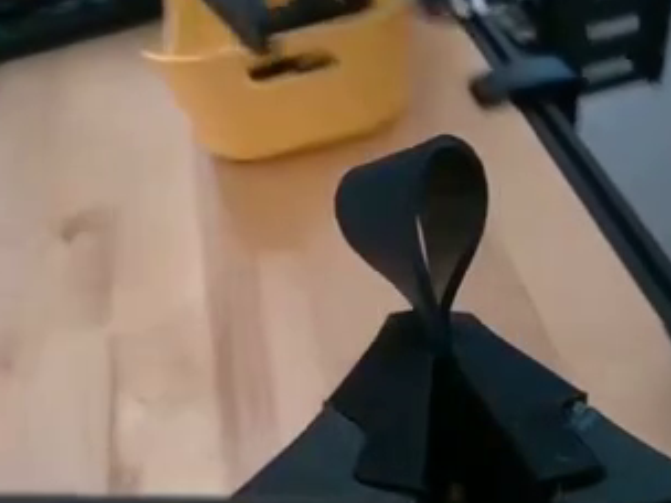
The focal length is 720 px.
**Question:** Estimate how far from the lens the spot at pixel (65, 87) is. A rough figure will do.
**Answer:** 20 in

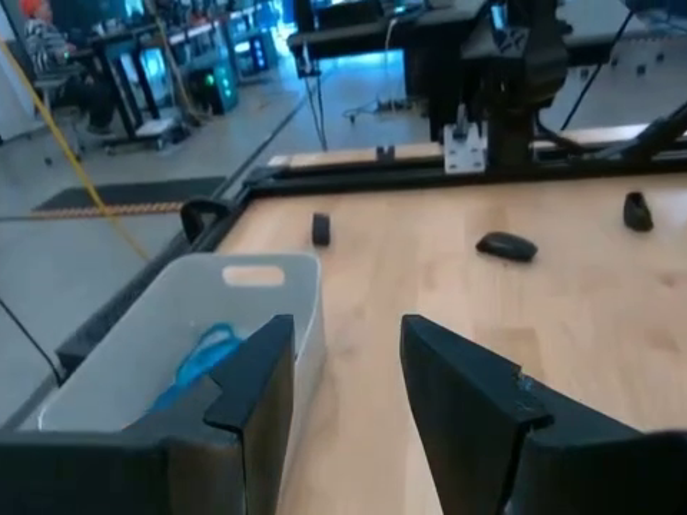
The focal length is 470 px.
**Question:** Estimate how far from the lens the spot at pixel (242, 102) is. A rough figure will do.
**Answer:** 198 in

